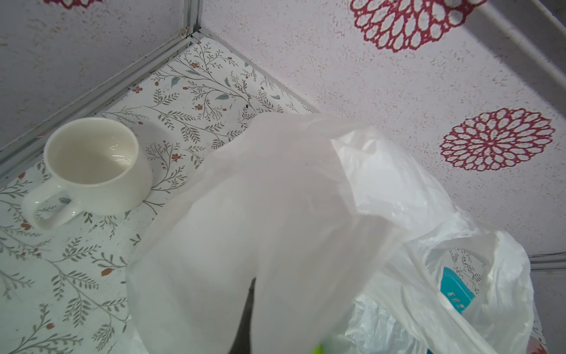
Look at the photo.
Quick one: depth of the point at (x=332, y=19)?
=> 405 millimeters
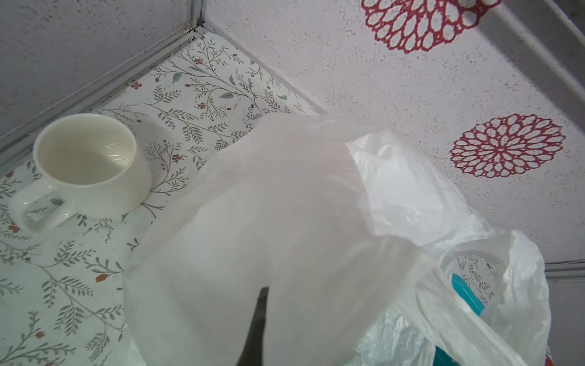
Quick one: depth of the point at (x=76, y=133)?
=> 225 millimeters
